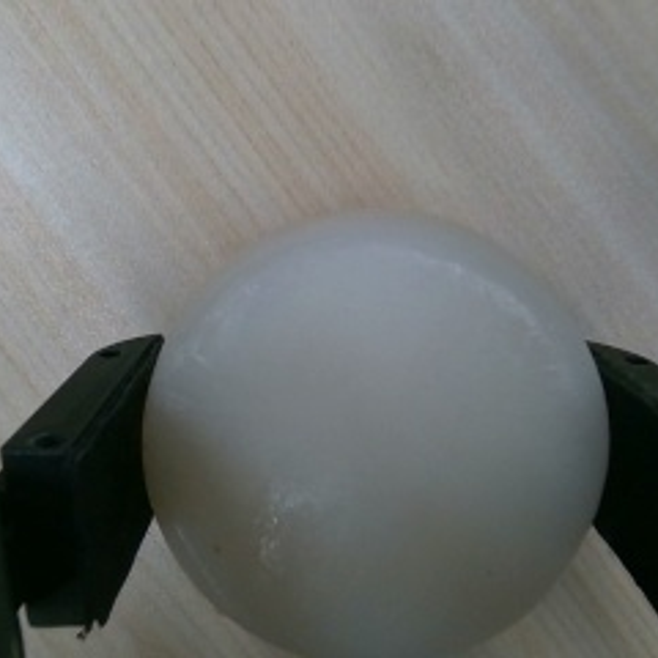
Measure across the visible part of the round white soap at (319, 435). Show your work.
Real size: about 6.1 cm
Endpoints: (146, 435), (604, 435)
Size in pixels = 604 - 146 = 458 px
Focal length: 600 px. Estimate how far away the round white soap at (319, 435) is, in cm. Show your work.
Distance from the camera = focal length * real size / size in pixels = 600 * 6.1 / 458 = 8.0 cm
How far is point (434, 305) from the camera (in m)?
0.074
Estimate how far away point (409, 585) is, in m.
0.077
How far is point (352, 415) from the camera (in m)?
0.075
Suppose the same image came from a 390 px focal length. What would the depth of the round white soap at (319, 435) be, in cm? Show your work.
Distance from the camera = focal length * real size / size in pixels = 390 * 6.1 / 458 = 5.2 cm
